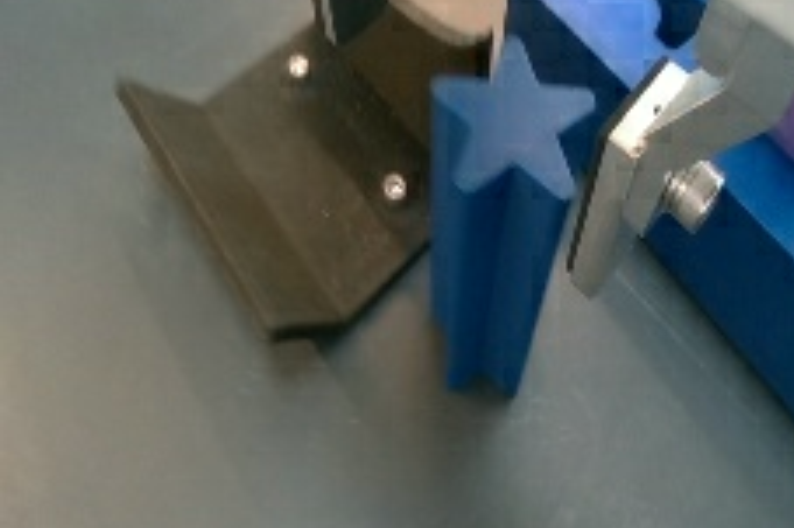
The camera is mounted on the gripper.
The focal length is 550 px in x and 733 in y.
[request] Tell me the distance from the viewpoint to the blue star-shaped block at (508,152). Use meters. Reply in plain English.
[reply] I'd estimate 0.137 meters.
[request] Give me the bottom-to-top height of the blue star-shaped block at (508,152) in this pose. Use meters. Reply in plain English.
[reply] I'd say 0.099 meters.
